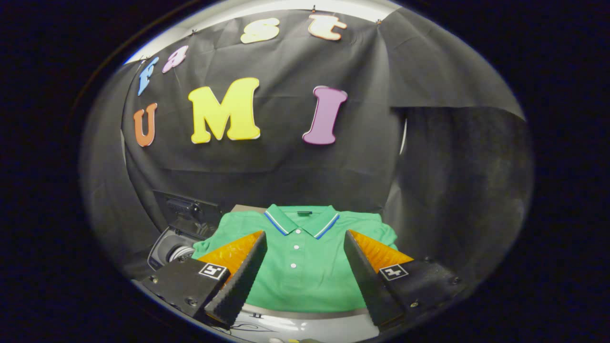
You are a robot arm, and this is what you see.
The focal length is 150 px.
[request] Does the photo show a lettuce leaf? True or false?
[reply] False.
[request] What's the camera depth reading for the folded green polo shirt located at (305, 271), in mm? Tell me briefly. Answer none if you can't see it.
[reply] Maybe 181 millimetres.
